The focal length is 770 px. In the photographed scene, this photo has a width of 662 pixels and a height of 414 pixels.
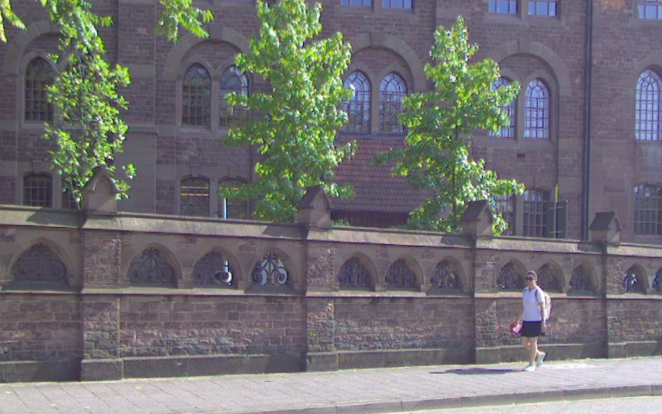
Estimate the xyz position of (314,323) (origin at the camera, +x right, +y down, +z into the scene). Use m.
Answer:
(-0.26, 1.78, 12.09)

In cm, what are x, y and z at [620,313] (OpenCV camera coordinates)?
(600, 215, 1623)

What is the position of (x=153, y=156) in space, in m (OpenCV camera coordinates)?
(-5.64, -1.51, 24.39)

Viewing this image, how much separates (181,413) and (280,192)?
6.85 meters

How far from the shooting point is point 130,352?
34.7 ft

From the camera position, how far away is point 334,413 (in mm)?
8721

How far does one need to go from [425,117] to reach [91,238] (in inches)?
303

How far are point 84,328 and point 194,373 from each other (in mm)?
1637

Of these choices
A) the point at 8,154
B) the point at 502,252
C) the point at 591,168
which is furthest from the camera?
the point at 591,168

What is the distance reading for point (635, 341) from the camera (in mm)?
16380

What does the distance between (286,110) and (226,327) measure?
4232 millimetres

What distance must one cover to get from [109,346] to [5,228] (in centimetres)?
205

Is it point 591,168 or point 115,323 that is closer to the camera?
point 115,323

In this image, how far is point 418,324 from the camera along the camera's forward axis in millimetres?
13378

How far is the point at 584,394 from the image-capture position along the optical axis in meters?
11.1

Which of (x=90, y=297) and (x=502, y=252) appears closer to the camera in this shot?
(x=90, y=297)

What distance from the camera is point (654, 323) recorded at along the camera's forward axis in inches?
660

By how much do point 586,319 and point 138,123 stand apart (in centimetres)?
1475

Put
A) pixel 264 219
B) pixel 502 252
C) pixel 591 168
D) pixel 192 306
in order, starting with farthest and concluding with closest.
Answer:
pixel 591 168
pixel 502 252
pixel 264 219
pixel 192 306

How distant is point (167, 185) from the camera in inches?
961

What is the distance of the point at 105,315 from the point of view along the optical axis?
10.4 meters

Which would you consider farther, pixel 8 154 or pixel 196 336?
pixel 8 154

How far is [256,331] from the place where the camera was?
1164 centimetres
